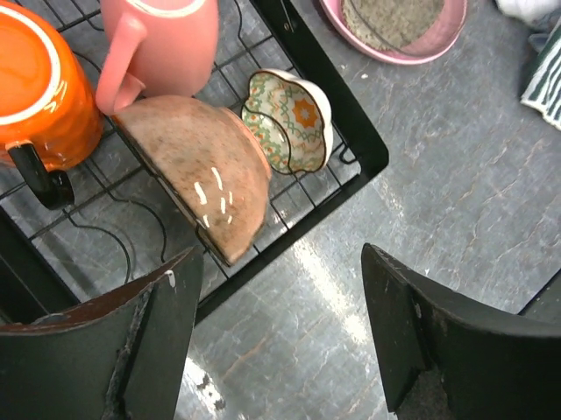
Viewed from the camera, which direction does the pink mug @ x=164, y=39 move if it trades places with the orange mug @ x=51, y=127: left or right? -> Left.
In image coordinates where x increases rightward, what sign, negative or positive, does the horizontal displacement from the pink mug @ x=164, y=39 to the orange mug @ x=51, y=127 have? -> Negative.
